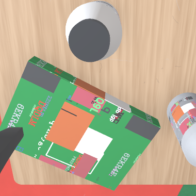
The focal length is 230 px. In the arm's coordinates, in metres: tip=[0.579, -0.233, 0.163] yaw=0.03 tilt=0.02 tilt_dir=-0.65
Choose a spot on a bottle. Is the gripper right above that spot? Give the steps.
Bottle: at (93, 31)
Spot straight below the gripper: (122, 41)
Offset right in the image ≈ -0.026 m
Offset up in the image ≈ 0.032 m
Image right, in the arm's axes = (cos(yaw), sin(yaw)) = (cos(0.03), sin(0.03)) = (1.000, 0.030)
Image up, in the arm's axes = (-sin(yaw), cos(yaw)) = (-0.030, 1.000)
Move = offset right × image right + offset up × image up = -0.026 × (1.000, 0.030) + 0.032 × (-0.030, 1.000) = (-0.027, 0.031) m
Target = tip + move = (0.579, -0.233) + (-0.027, 0.031) = (0.552, -0.202) m
Length of the move = √((-0.027)² + 0.031²) = 0.041 m
Lined up (within 0.02 m)? 0.041 ≥ 0.02, so no
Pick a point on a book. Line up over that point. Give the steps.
Book: at (77, 125)
Spot straight below the gripper: (122, 41)
Offset right in the image ≈ -0.064 m
Offset up in the image ≈ -0.113 m
Image right, in the arm's axes = (cos(yaw), sin(yaw)) = (cos(0.03), sin(0.03)) = (1.000, 0.030)
Image up, in the arm's axes = (-sin(yaw), cos(yaw)) = (-0.030, 1.000)
Move = offset right × image right + offset up × image up = -0.064 × (1.000, 0.030) + (-0.113) × (-0.030, 1.000) = (-0.061, -0.115) m
Target = tip + move = (0.579, -0.233) + (-0.061, -0.115) = (0.518, -0.348) m
Length of the move = √((-0.061)² + (-0.115)²) = 0.130 m
Lined up to begin with (within 0.02 m)? 0.130 ≥ 0.02, so no
